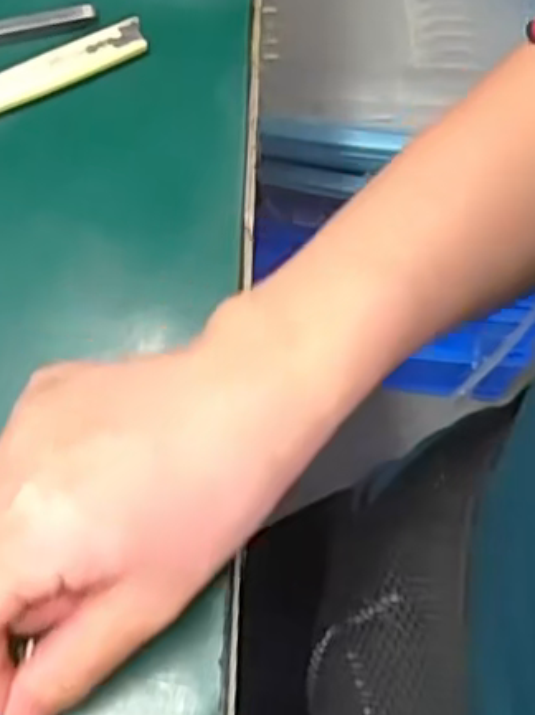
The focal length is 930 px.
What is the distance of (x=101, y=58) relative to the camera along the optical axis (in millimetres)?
392

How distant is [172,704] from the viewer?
292 mm

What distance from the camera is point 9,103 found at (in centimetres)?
38.3

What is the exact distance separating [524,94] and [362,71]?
0.43 metres

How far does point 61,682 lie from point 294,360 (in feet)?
0.36

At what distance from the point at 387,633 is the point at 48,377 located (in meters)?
0.18

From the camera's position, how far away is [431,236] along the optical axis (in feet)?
0.99

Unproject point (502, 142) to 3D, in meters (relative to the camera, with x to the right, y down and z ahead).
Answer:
(0.079, -0.073, 0.318)

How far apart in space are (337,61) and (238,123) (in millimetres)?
372

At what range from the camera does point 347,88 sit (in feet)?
2.44

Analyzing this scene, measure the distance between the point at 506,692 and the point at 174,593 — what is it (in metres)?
0.09

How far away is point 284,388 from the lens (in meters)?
0.28

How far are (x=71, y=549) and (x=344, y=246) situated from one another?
0.13m

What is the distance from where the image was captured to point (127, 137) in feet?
1.27

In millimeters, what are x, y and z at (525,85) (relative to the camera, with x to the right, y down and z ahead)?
(91, -97, 332)

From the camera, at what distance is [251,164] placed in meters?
0.38

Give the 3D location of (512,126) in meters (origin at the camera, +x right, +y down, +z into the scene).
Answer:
(0.083, -0.079, 0.321)

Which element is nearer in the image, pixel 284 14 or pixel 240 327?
pixel 240 327

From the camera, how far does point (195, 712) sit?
29.2 cm
